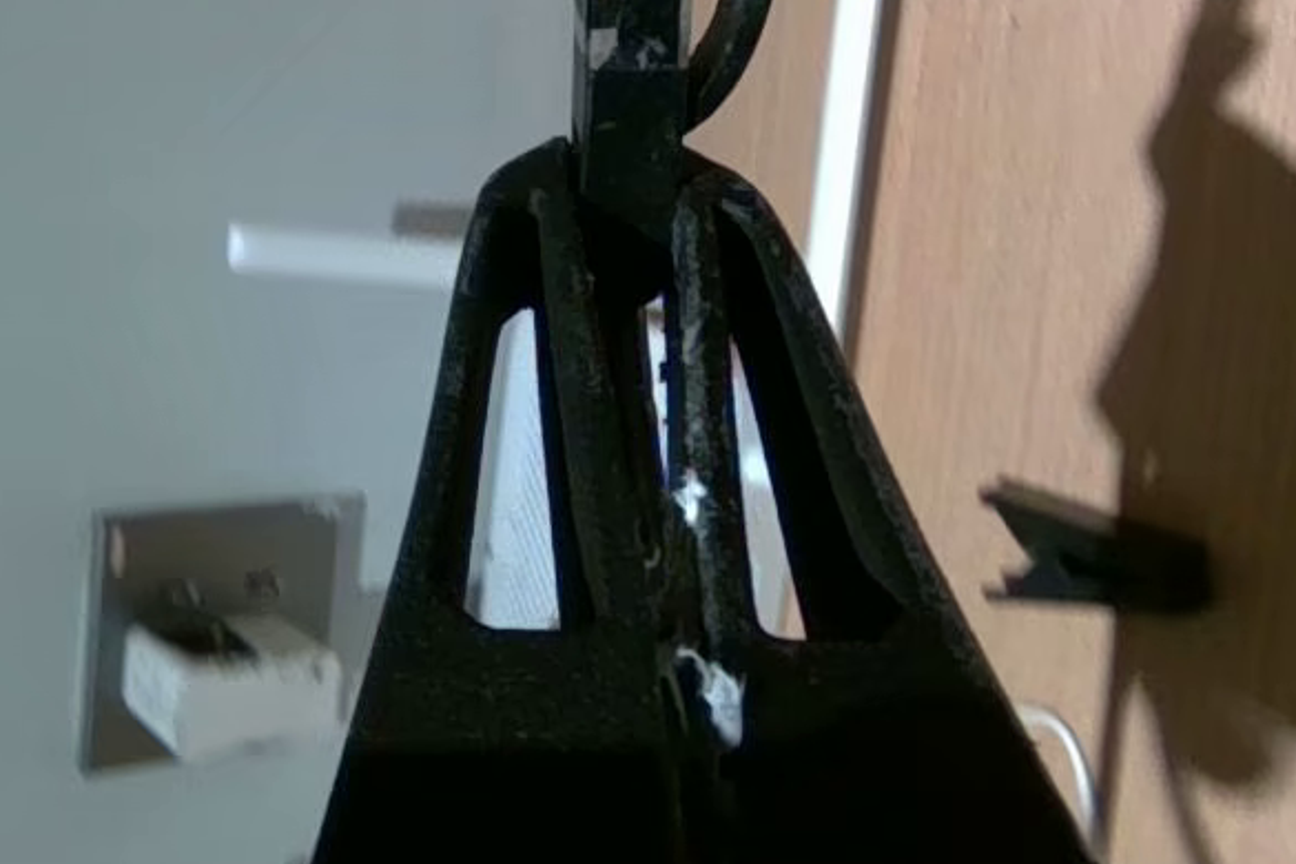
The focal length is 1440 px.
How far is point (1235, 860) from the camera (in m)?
0.396
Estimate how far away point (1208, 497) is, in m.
0.406
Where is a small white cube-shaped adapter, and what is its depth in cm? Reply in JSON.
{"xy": [240, 692], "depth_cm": 48.1}
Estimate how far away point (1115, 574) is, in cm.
42.1
